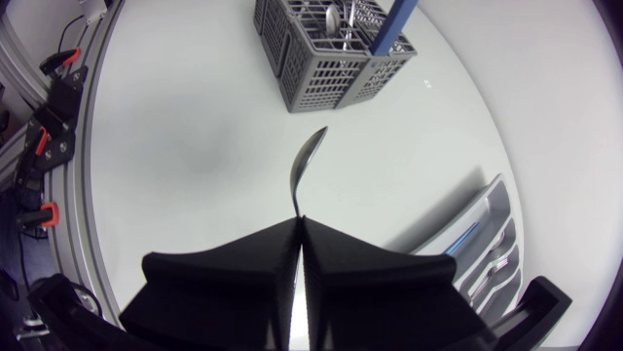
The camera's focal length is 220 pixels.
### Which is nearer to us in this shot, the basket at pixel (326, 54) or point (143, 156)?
The basket at pixel (326, 54).

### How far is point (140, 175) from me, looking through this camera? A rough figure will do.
Roughly 9 inches.

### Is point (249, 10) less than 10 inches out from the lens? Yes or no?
No.

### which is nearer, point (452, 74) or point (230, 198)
Point (230, 198).

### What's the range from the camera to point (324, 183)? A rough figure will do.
Roughly 11 inches.

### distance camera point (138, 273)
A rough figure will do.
Roughly 7 inches.

